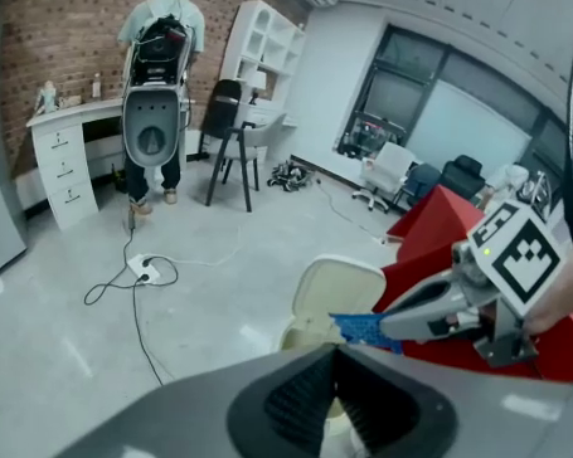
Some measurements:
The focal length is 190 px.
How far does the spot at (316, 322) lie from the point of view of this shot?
47 cm

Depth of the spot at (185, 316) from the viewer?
80 cm

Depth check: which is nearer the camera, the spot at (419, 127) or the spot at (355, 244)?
The spot at (355, 244)

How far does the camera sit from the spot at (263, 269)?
113 cm

